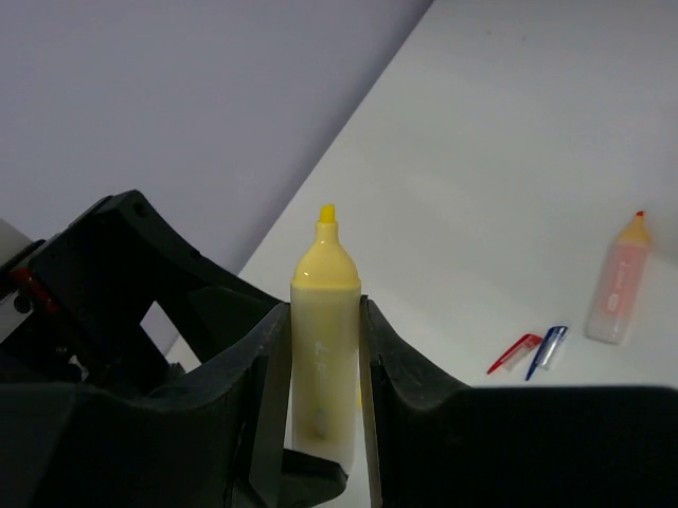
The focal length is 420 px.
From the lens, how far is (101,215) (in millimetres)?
176

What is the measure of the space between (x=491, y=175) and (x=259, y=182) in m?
0.322

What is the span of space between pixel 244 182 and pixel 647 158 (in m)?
0.457

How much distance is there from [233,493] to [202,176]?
52.3 centimetres

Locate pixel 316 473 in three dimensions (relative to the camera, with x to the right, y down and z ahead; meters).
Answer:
(-0.008, 0.072, 0.137)

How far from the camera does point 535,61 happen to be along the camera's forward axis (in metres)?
0.439

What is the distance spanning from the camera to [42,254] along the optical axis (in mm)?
155

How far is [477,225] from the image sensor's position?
403 mm

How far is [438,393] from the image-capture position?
0.236ft

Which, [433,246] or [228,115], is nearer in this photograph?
[433,246]

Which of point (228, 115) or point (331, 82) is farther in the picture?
point (331, 82)

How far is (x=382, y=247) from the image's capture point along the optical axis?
466 millimetres

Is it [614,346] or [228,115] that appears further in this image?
[228,115]

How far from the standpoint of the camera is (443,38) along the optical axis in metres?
0.544

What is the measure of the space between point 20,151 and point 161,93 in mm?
156

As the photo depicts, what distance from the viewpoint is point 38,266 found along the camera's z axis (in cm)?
15.2

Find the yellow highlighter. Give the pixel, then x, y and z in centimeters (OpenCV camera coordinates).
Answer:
[326, 265], at (-0.5, 0.3, 13.6)

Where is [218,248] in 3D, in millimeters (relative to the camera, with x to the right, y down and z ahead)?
(-177, -13, 606)
